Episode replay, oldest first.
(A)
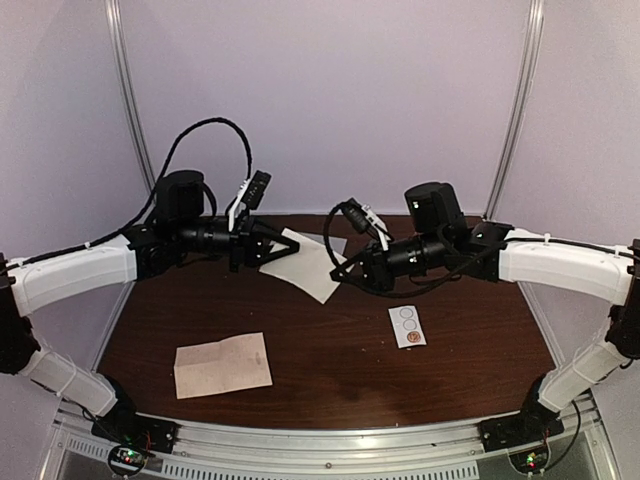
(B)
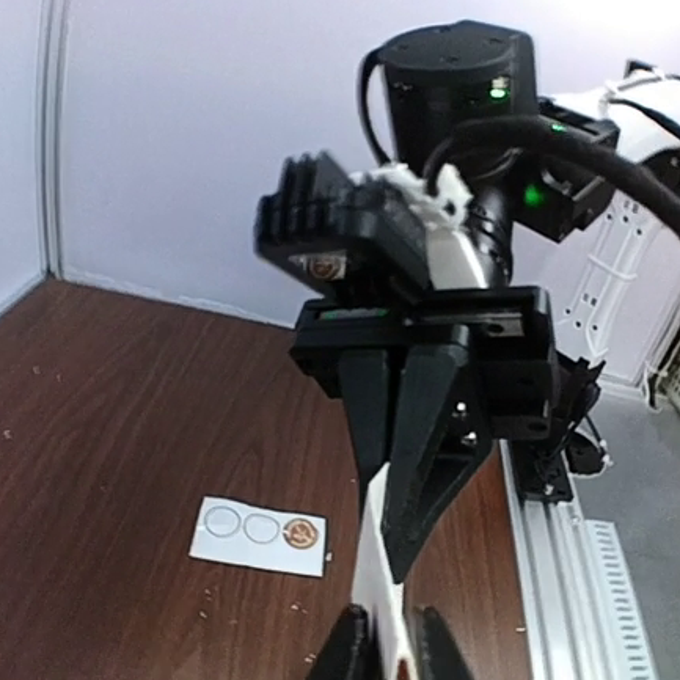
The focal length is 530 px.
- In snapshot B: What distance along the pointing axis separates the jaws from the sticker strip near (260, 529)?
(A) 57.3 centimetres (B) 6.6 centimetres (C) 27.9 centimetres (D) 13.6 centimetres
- C
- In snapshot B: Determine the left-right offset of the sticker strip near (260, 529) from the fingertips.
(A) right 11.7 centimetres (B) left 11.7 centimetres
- B
